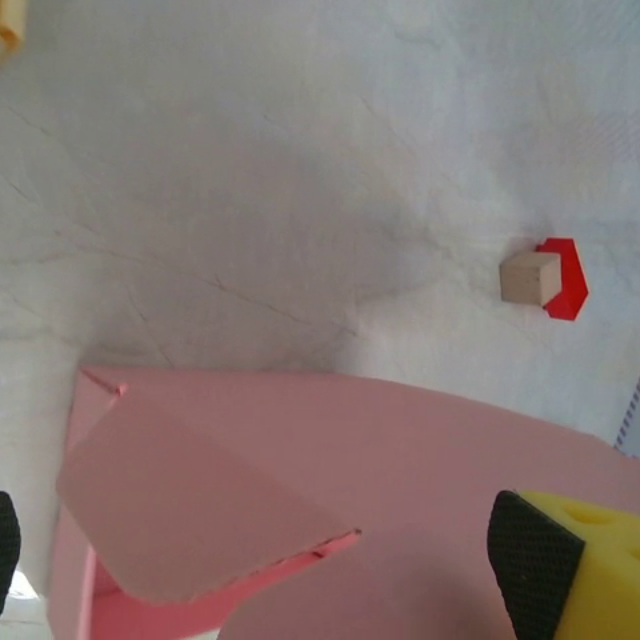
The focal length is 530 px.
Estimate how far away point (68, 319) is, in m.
0.20
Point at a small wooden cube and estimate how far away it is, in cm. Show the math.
Position in the image: (531, 276)
Opposite edges: (500, 279), (560, 279)
Apparent size = 560 - 500 = 60 px
Real size ≈ 4.1 cm
Depth = focal length × real size / apparent size = 530 × 4.1 / 60 = 36.2 cm
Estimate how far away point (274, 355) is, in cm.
26.5
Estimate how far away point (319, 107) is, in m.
0.26
